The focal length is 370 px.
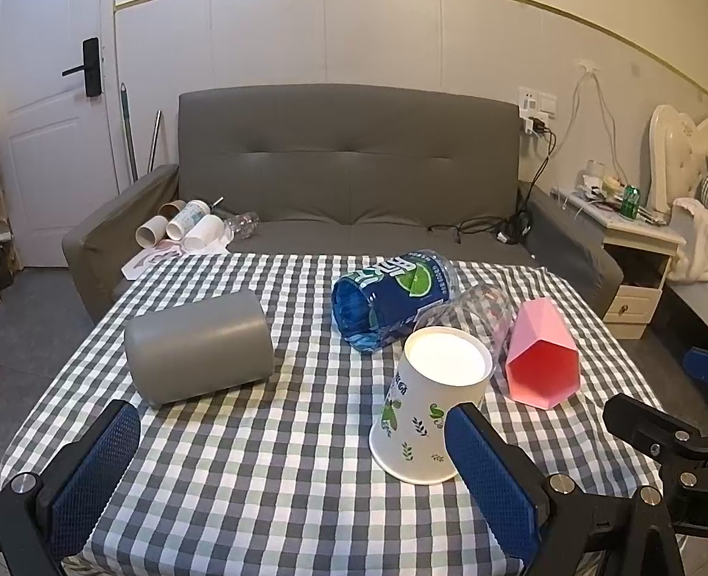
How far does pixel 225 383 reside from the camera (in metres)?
0.253

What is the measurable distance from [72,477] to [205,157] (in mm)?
1245

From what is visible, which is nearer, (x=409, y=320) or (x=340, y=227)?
(x=409, y=320)

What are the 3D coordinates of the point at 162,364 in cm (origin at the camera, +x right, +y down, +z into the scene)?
(-12.7, 5.1, 22.1)

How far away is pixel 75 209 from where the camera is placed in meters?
1.294

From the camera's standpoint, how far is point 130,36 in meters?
0.968

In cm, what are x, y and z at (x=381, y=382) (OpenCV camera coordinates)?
(2.4, 7.6, 29.4)

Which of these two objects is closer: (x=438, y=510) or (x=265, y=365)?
(x=438, y=510)

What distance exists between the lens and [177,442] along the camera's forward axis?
220 millimetres

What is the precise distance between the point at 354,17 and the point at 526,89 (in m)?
0.655

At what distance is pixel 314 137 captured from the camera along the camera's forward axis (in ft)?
3.647

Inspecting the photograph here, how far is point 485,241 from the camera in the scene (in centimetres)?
111.3

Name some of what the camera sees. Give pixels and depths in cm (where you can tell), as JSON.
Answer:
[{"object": "blue cut-off bottle", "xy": [390, 296], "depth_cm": 30.5}, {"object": "checked table", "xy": [257, 465], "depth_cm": 21.6}, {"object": "nightstand", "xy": [632, 260]}, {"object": "grey cup", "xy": [200, 347], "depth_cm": 23.4}, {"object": "white paper cup", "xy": [429, 408], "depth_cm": 19.1}, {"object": "grey sofa", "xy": [347, 168], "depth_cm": 114.2}]

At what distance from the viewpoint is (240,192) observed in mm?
1152

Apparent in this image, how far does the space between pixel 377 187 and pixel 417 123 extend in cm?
25.2

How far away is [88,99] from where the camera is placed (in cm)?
106.9

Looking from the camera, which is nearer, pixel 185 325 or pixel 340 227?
pixel 185 325

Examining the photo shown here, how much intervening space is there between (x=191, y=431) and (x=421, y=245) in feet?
2.971
